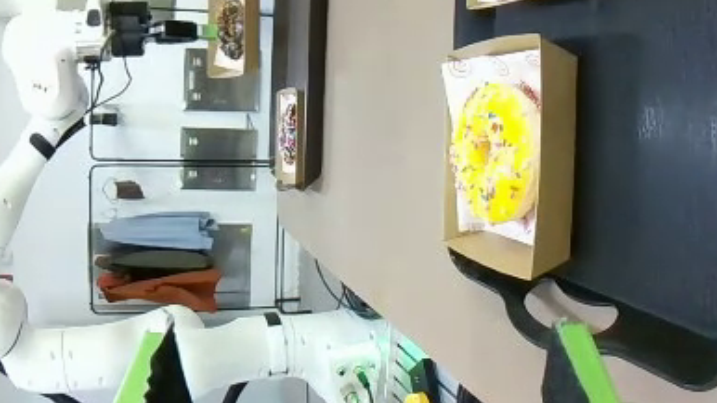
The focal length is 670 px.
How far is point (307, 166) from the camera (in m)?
0.97
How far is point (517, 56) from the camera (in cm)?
40.3
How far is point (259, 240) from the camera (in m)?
4.45
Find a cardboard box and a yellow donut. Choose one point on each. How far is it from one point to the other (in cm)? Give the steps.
Cardboard box: at (515, 259), depth ≈ 39.9 cm
Yellow donut: at (498, 129), depth ≈ 41.3 cm
Offset across the image ≈ 8.0 cm
Depth offset = 41.3 − 39.9 = 1.4 cm
Straight-line distance = √(offset across the image² + depth offset²) = √(8.0² + 1.4²) = 8.1 cm
